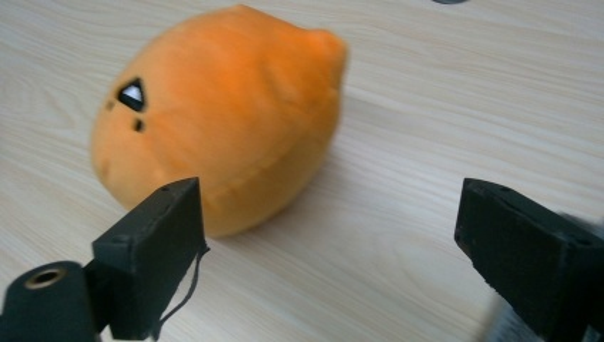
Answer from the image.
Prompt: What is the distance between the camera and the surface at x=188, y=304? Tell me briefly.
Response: Along the camera's viewing axis, the surface at x=188, y=304 is 19.1 centimeters out.

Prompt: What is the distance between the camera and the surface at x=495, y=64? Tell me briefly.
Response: Along the camera's viewing axis, the surface at x=495, y=64 is 24.7 centimeters out.

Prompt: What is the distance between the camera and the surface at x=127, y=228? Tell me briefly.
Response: Along the camera's viewing axis, the surface at x=127, y=228 is 6.6 centimeters out.

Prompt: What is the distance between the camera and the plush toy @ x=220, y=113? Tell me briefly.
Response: Along the camera's viewing axis, the plush toy @ x=220, y=113 is 13.1 centimeters out.

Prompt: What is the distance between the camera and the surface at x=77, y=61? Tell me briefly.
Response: Along the camera's viewing axis, the surface at x=77, y=61 is 31.9 centimeters out.

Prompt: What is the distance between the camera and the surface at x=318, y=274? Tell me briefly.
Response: Along the camera's viewing axis, the surface at x=318, y=274 is 18.9 centimeters out.

